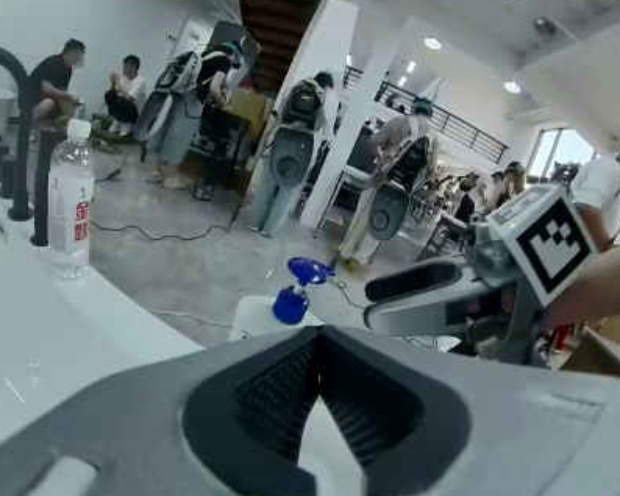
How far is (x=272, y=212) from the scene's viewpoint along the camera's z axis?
1.997 metres

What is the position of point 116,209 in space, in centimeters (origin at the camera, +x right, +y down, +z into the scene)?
(-138.2, -22.9, 141.0)

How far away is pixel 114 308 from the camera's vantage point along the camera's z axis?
0.298 metres

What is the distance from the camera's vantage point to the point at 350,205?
2.961 metres

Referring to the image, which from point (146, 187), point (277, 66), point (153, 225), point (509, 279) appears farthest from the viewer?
point (277, 66)

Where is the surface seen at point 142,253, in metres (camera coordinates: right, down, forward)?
(-0.962, 0.056, 1.220)

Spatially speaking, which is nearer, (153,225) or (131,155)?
(153,225)

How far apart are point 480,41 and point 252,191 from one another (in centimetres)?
301.1

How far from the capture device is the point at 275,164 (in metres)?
1.768

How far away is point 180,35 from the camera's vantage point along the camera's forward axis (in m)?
3.022

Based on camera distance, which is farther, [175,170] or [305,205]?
[305,205]

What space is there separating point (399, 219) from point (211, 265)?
138.4 cm

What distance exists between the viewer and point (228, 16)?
3102 millimetres

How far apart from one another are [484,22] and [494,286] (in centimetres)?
316.5

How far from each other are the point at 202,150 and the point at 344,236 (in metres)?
1.934

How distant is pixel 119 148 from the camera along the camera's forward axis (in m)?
2.320

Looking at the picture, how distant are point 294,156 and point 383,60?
1540 millimetres

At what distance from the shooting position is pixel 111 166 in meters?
1.886

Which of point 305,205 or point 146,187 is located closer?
point 146,187

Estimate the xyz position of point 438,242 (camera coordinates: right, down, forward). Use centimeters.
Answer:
(150.8, -3.4, 256.8)

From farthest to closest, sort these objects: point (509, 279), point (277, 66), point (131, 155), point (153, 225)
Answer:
point (277, 66) > point (131, 155) > point (153, 225) > point (509, 279)

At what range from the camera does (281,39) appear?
2.837 m

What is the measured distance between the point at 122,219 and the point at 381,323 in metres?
1.797
